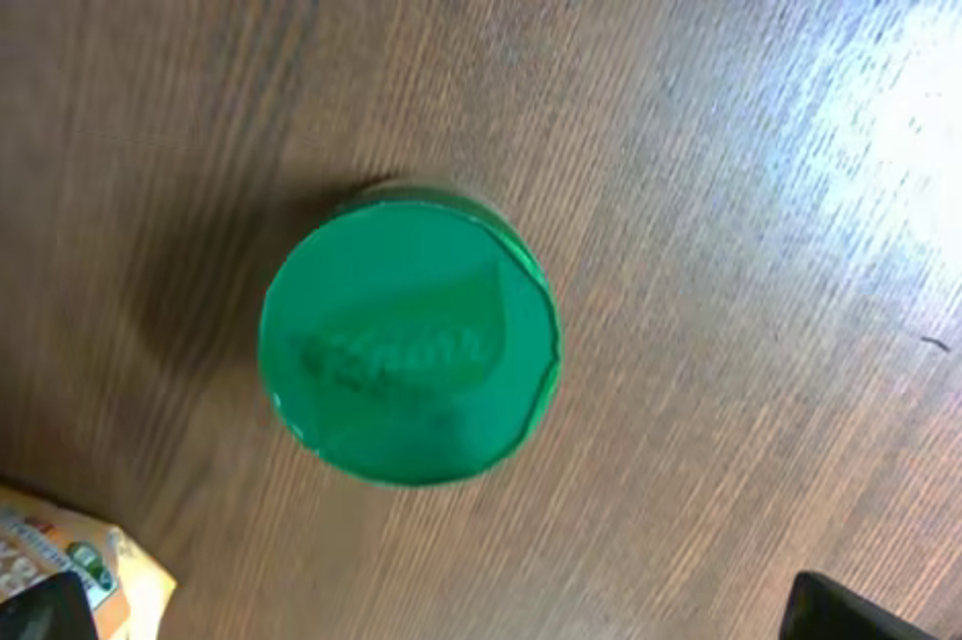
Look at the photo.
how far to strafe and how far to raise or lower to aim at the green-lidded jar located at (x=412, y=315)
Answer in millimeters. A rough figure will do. Left by 7 millimeters; up by 22 millimeters.
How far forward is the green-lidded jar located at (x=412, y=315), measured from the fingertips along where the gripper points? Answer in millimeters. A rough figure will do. Roughly 60 millimeters.
